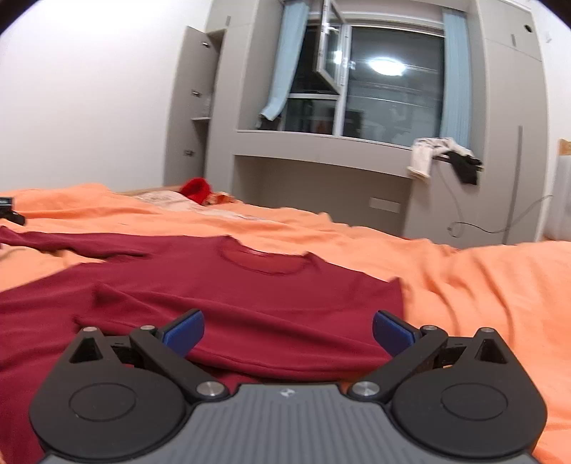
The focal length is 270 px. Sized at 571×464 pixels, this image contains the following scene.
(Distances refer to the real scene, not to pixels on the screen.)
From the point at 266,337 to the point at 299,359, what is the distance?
0.132ft

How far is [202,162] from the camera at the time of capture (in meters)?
2.40

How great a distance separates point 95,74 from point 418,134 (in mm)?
2736

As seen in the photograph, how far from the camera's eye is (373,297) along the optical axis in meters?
0.34

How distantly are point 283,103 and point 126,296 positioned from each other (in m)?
2.24

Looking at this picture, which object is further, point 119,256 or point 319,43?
point 319,43

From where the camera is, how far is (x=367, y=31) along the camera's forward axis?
6.417 ft

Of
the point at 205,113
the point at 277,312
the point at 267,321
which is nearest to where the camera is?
the point at 267,321

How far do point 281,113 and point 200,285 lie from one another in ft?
7.18

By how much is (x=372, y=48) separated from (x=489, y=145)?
161.2 cm

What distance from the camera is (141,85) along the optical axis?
4.940 ft

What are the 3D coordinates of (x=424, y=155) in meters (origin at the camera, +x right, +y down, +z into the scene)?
(0.838, -0.595, 1.442)

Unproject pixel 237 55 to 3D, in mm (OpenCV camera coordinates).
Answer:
(-442, -1620, 1752)

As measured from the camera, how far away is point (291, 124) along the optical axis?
2.50 metres

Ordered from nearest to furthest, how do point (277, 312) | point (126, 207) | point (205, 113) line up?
point (277, 312)
point (126, 207)
point (205, 113)

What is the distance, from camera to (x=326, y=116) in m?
2.35

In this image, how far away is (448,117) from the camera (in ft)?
5.52

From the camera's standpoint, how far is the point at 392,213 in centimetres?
214.6

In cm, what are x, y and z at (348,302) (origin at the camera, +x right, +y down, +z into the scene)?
(7.6, 6.7, 33.5)

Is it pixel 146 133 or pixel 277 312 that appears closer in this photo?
pixel 277 312

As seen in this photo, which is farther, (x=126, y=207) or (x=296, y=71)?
(x=296, y=71)

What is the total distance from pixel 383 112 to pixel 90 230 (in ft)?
8.35

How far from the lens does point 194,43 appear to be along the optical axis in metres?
1.74
